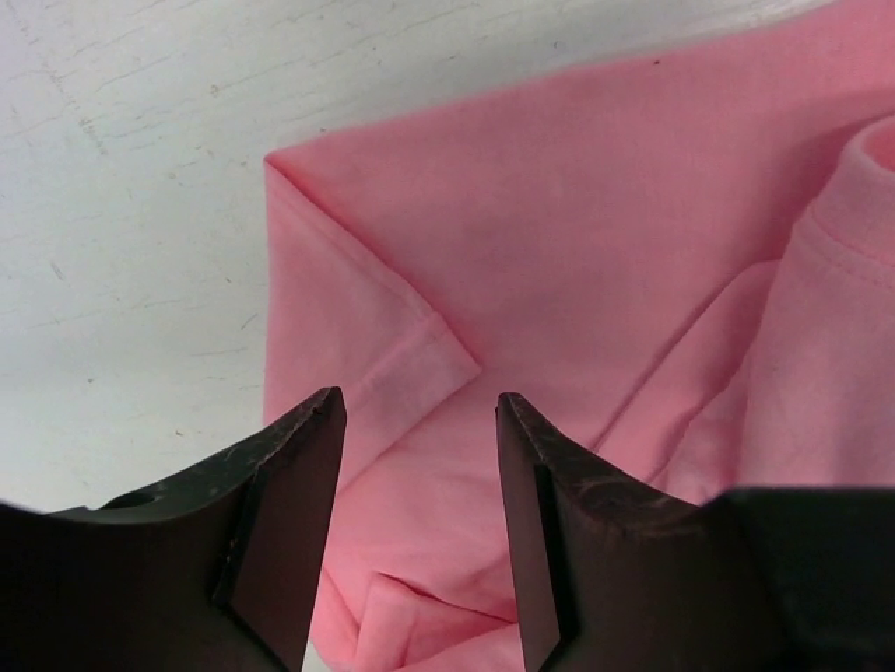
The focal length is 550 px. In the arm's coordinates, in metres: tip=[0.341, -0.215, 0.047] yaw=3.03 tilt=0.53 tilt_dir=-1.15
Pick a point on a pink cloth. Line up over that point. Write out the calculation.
Pink cloth: at (567, 238)
Going straight down, the gripper lands at: (445, 360)
Error right in the picture ~ 0.034 m
Error up in the picture ~ 0.041 m
Picture right, in the arm's axes = (cos(yaw), sin(yaw)) = (cos(3.03), sin(3.03)) = (-0.994, 0.111)
Picture up, in the arm's axes = (-sin(yaw), cos(yaw)) = (-0.111, -0.994)
Move = error right * picture right + error up * picture up = 0.034 * (-0.994, 0.111) + 0.041 * (-0.111, -0.994) = (-0.038, -0.037) m
Goal = tip + move = (0.341, -0.215) + (-0.038, -0.037) = (0.303, -0.252) m
Length of the move = sqrt((-0.038)**2 + (-0.037)**2) = 0.053 m
Lined up to begin with (within 0.02 m)? 0.053 >= 0.02, so no
